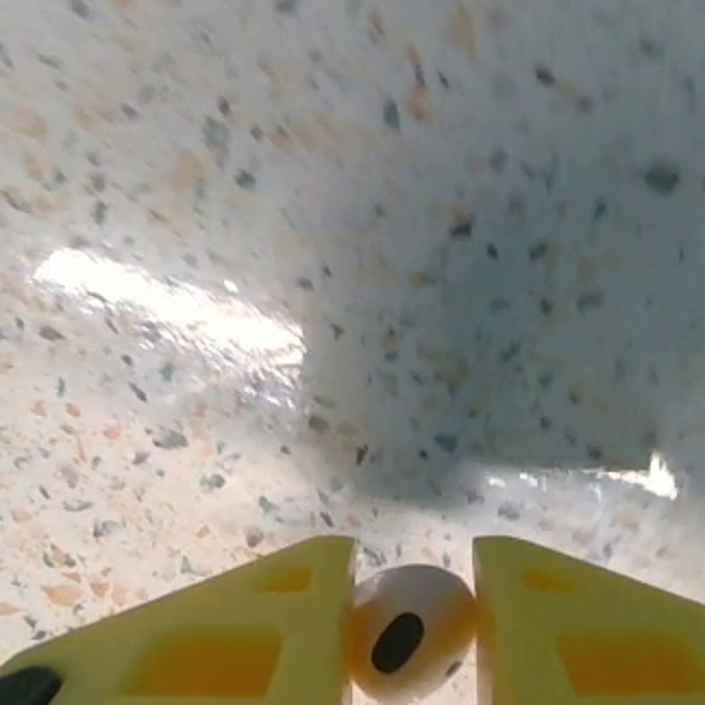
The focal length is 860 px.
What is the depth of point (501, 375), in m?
0.104
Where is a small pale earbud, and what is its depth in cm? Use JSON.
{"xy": [410, 627], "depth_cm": 9.3}
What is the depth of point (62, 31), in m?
0.098
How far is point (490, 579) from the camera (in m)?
0.078
